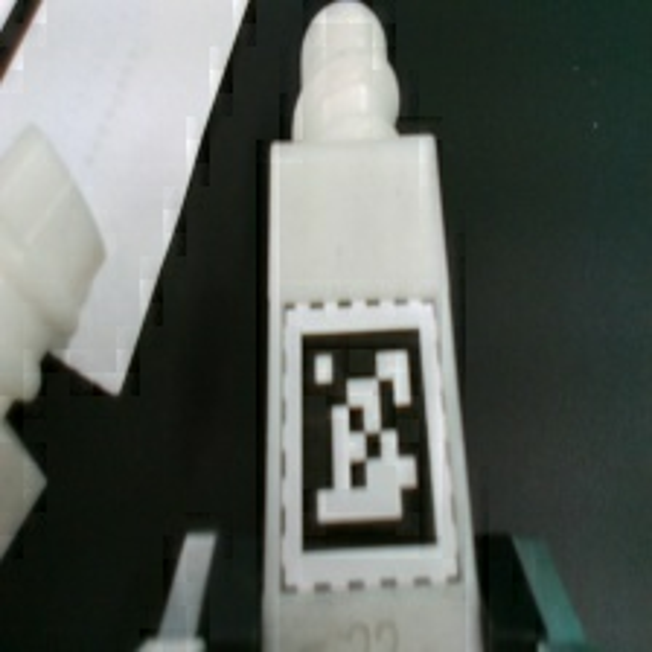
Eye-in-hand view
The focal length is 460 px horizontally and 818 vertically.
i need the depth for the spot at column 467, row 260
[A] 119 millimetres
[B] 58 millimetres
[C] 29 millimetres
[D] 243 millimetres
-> A
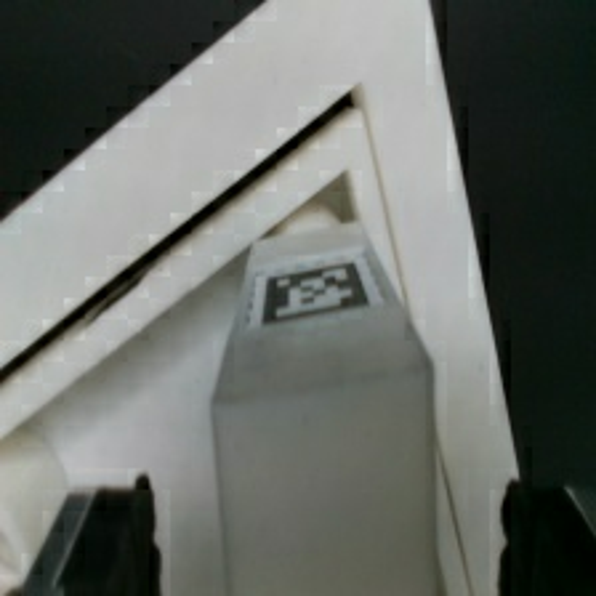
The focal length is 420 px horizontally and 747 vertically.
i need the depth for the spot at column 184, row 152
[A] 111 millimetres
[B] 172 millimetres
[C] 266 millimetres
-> A
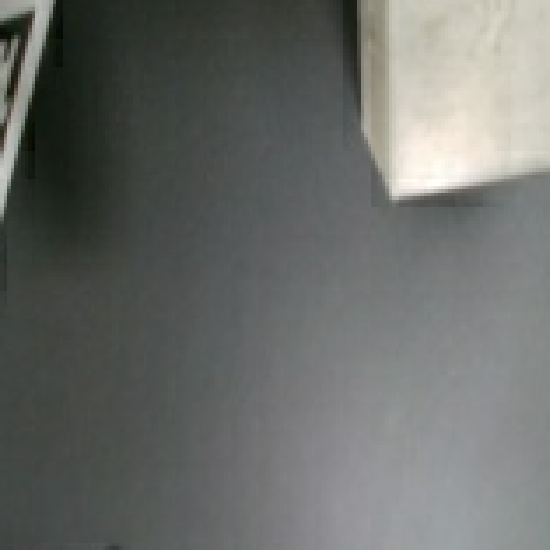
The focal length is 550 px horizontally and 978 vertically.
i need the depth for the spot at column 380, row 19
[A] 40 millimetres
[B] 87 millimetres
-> B
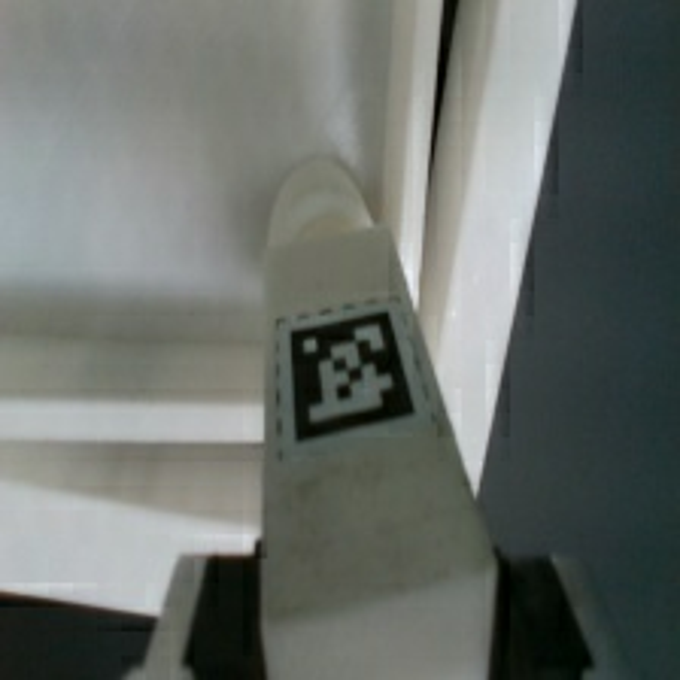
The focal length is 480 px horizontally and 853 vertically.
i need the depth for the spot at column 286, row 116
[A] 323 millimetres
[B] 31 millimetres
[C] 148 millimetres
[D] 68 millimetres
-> C
